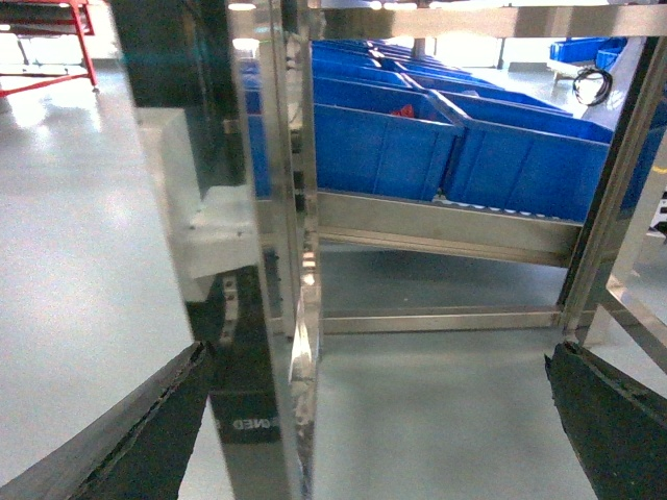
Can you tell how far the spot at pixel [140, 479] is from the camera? 0.074 metres
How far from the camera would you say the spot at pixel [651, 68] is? 0.656 metres
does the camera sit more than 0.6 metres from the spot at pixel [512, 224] Yes
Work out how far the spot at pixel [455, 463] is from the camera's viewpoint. 0.680 metres
